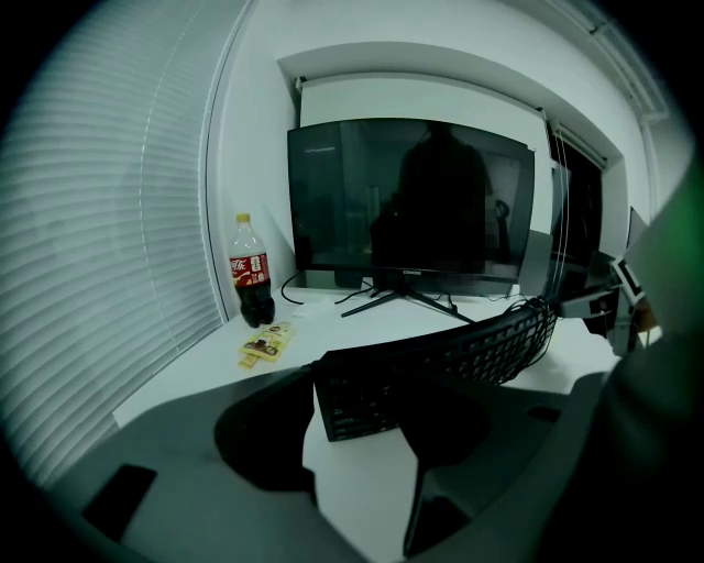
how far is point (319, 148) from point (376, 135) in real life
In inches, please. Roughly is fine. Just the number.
5
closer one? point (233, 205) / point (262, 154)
point (233, 205)
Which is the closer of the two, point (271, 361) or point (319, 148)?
point (271, 361)
